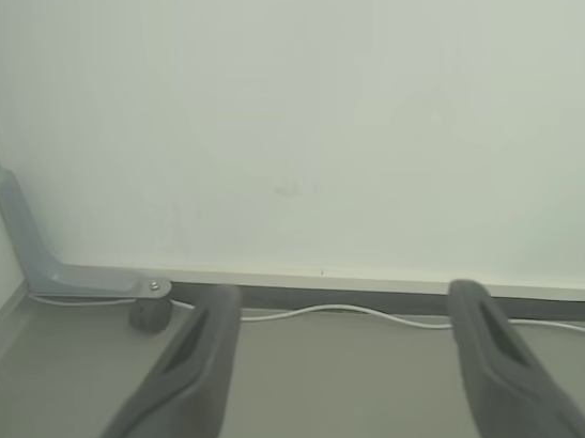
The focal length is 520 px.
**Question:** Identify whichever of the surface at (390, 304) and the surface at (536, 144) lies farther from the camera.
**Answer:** the surface at (390, 304)

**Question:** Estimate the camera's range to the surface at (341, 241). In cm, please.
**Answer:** 80.1 centimeters

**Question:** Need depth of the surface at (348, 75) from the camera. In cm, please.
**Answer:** 66.6 centimeters

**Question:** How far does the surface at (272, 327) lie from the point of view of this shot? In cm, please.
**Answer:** 83.3 centimeters

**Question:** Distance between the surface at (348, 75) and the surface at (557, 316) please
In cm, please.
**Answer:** 52.1 centimeters

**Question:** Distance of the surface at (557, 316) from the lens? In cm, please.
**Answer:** 81.1 centimeters

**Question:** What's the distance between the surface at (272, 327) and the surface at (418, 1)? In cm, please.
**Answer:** 51.1 centimeters

